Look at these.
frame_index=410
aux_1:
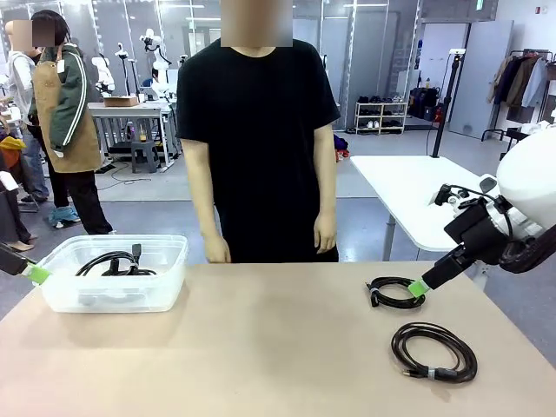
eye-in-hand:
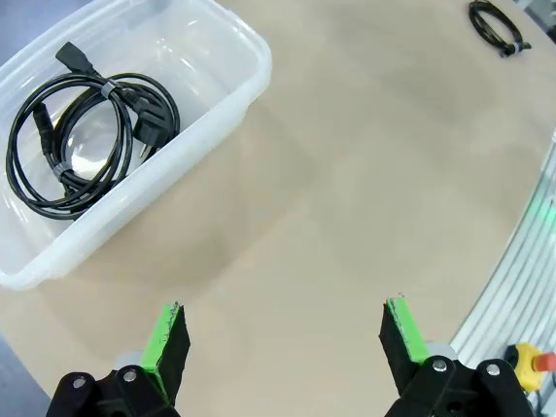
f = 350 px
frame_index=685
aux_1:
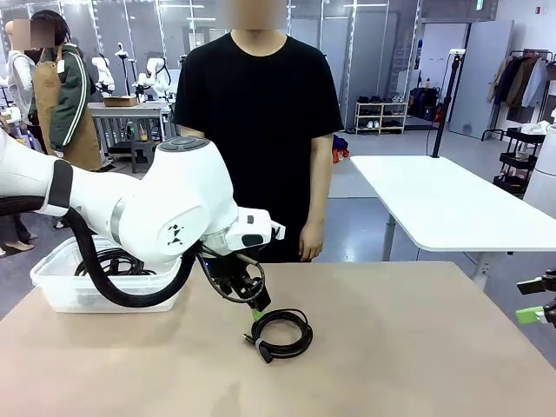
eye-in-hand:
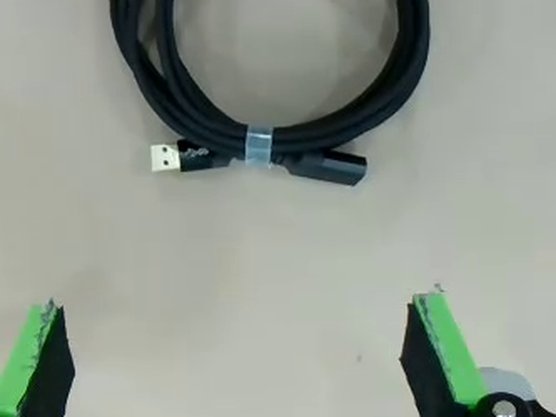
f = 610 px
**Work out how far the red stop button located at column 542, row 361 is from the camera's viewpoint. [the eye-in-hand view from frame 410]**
approx. 459 mm

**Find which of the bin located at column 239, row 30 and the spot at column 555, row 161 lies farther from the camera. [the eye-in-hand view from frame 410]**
the spot at column 555, row 161

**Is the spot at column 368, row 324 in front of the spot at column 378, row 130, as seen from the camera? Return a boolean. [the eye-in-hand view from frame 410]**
true

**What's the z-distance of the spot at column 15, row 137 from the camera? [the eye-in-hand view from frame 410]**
approx. 293 mm

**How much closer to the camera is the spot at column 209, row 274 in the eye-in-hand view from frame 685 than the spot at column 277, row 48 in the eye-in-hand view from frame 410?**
175 mm

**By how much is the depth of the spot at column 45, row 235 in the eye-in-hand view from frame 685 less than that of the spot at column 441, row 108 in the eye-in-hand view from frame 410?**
206 mm

